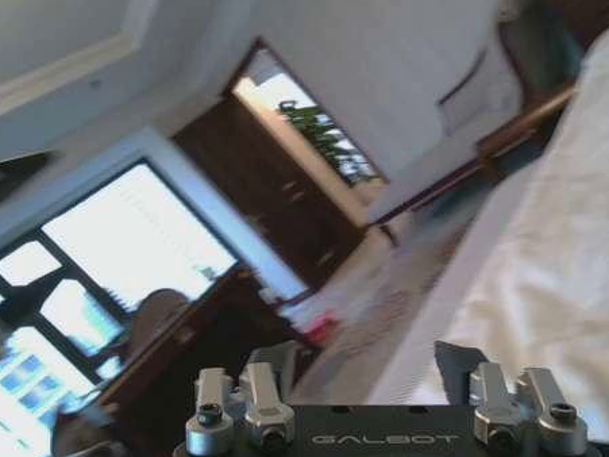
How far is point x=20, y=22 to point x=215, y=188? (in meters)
Close to 2.123 meters.
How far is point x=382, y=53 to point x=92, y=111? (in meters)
Close to 2.355 meters.
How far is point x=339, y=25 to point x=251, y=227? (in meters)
Close to 1.949 meters.
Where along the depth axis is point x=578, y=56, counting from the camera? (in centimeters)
It's about 319.5 centimeters away.
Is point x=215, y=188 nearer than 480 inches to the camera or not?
yep
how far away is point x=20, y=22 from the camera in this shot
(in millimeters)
It's about 3176 millimeters away.
